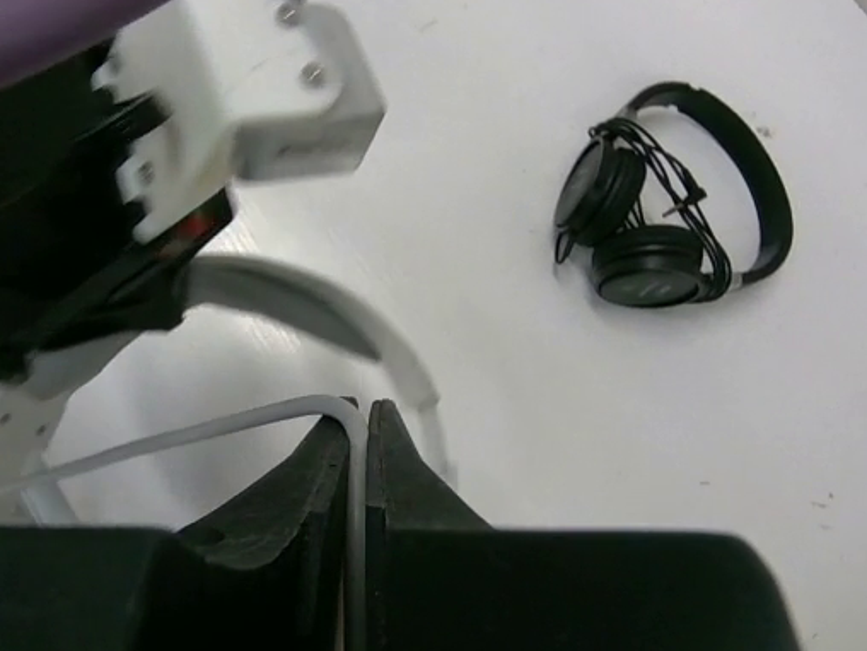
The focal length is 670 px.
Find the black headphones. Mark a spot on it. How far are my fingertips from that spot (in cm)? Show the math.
Where the fingertips would meet: pixel (364, 413), depth ≈ 14.9 cm
Black headphones: pixel (645, 267), depth ≈ 40.4 cm
Forward = object depth - fingertip depth = 40.4 - 14.9 = 25.5 cm
Right of the fingertips ≈ 16.0 cm
Down from the fingertips ≈ -5.5 cm
Total distance = sqrt(forward^2 + right^2 + down^2) = sqrt(25.5^2 + 16.0^2 + (-5.5)^2) = 30.6 cm
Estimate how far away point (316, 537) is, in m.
0.07
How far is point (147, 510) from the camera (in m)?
0.41
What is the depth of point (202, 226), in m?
0.20
